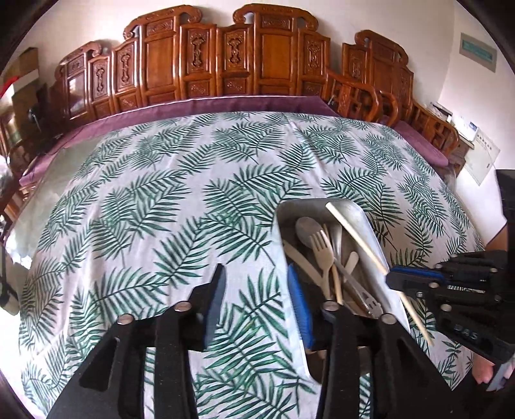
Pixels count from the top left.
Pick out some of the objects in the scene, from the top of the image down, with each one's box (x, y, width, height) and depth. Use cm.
purple seat cushion: [19, 95, 320, 91]; 94.7 cm
leaf print tablecloth: [20, 112, 461, 307]; 27.7 cm
metal tray: [276, 198, 134, 133]; 23.1 cm
metal spoon: [295, 217, 87, 101]; 25.5 cm
metal spoon: [329, 223, 13, 38]; 27.4 cm
wooden fork: [310, 230, 24, 66]; 23.0 cm

